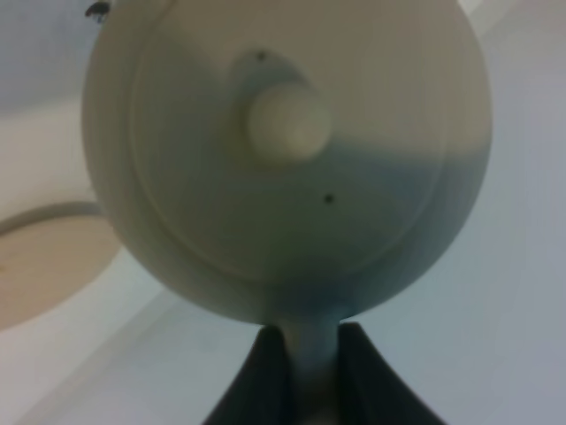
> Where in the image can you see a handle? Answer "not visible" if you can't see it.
<309, 359>
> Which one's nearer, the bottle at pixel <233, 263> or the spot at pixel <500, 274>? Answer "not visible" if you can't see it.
not visible
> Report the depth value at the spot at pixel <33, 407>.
about 52 centimetres
